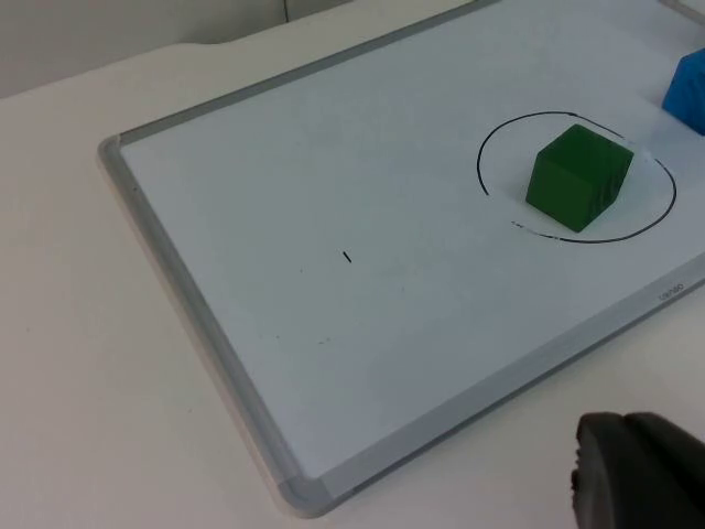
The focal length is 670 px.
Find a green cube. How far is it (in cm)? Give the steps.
Position in the image: (577, 176)
Opposite edges: (554, 219), (599, 134)
Size in the image = sqrt((599 - 554)^2 + (219 - 134)^2) = 96 px
Physical size: about 6.9 cm
Depth = focal length * physical size / size in the image = 670 * 6.9 / 96 = 48.2 cm
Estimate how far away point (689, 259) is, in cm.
49.2
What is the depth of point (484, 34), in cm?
68.7
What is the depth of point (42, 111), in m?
0.64
